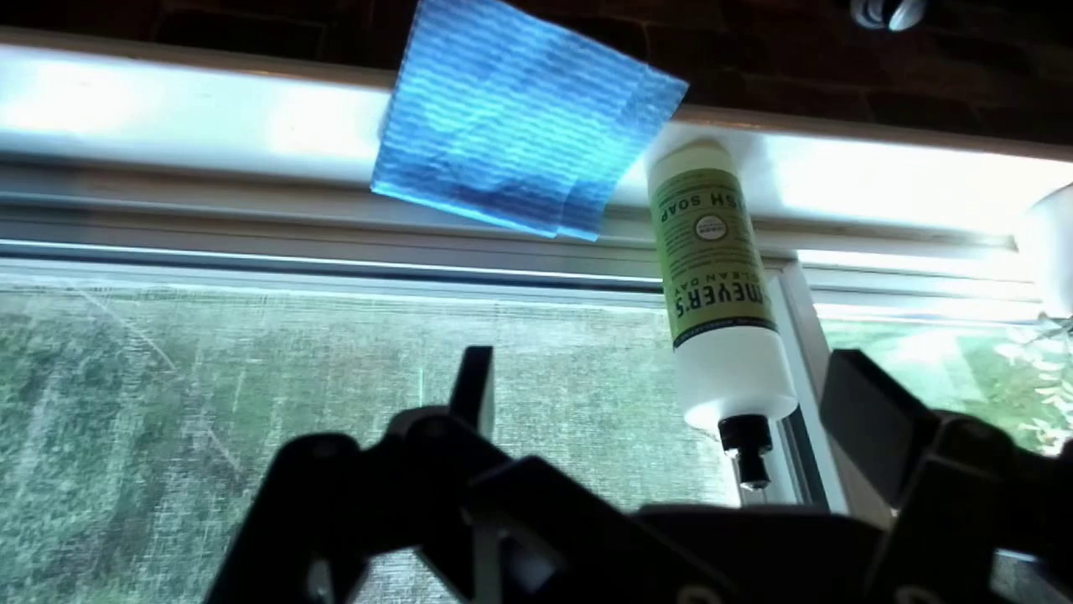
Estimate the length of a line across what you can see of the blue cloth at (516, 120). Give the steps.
Real size: about 15.9 cm
Opposite edges: (396, 84), (638, 158)
Size in the image = sqrt((638 - 396)^2 + (158 - 84)^2) = 253 px
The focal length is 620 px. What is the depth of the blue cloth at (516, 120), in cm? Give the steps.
Depth = focal length * real size / size in the image = 620 * 15.9 / 253 = 39.0 cm
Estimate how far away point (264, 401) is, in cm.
41.6
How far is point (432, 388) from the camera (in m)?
0.439
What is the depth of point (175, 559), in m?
0.367
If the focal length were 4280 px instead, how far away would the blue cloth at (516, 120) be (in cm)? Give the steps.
Depth = focal length * real size / size in the image = 4280 * 15.9 / 253 = 269.0 cm
